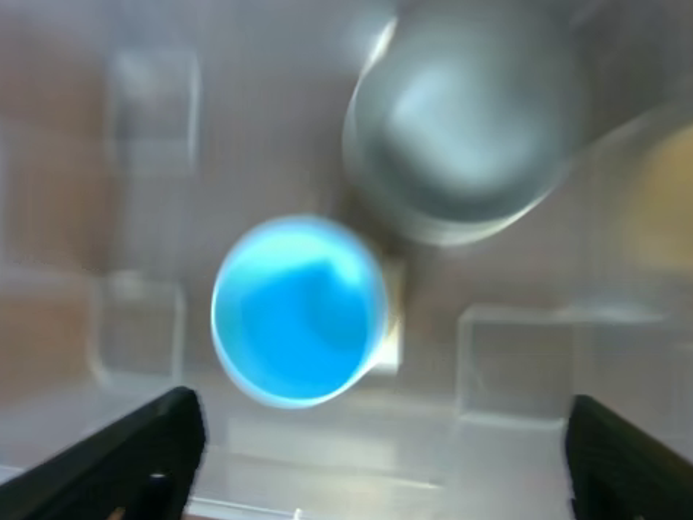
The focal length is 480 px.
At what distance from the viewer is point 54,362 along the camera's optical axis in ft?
1.30

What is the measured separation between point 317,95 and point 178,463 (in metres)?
0.30

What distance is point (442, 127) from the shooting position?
1.010 feet

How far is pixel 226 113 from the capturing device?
36.6 centimetres

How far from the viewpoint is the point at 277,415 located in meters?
0.34

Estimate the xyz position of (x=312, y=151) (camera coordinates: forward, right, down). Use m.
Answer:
(0.346, -0.024, -0.079)

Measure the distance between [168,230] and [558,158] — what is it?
28.8cm

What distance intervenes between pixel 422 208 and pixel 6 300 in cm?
35.5

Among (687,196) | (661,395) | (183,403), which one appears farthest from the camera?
(661,395)

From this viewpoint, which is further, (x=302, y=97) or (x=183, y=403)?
(x=302, y=97)

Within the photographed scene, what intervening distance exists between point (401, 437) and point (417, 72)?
242 millimetres

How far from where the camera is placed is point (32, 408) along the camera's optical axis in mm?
399

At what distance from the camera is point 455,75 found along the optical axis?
30.8 centimetres

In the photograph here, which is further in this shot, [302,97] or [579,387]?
[302,97]

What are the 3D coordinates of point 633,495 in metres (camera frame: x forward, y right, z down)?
(0.067, 0.043, 0.035)

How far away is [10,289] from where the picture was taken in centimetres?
41.1

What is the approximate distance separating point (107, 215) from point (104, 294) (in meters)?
0.06

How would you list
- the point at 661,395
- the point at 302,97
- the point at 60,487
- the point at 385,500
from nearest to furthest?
the point at 60,487 → the point at 661,395 → the point at 385,500 → the point at 302,97

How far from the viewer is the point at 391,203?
12.10 inches

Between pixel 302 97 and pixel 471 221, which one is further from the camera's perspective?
pixel 302 97

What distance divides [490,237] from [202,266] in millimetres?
213

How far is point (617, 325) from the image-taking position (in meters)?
0.29

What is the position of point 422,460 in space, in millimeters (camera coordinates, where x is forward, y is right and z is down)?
(315, 51, 135)
